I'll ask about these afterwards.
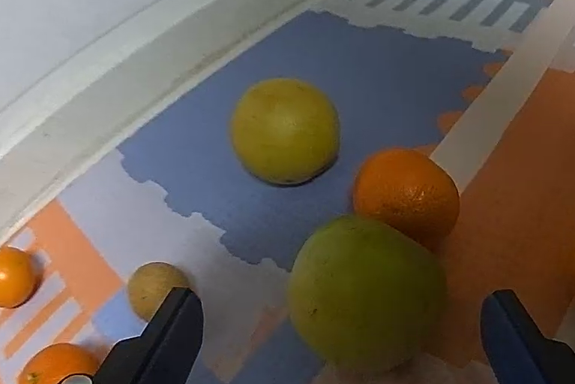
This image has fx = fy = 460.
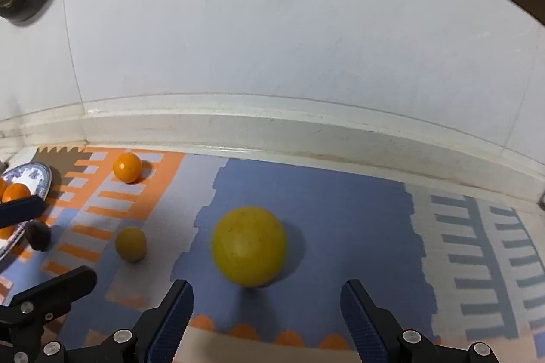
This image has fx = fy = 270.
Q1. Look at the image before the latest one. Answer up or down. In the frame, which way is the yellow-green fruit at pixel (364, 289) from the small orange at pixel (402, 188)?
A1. down

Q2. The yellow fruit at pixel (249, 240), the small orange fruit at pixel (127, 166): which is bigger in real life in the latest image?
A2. the yellow fruit

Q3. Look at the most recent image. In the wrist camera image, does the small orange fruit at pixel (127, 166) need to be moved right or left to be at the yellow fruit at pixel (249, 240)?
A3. right

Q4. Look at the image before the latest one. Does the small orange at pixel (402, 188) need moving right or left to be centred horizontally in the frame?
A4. left

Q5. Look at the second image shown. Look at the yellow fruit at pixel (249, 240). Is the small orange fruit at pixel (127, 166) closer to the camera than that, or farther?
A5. farther

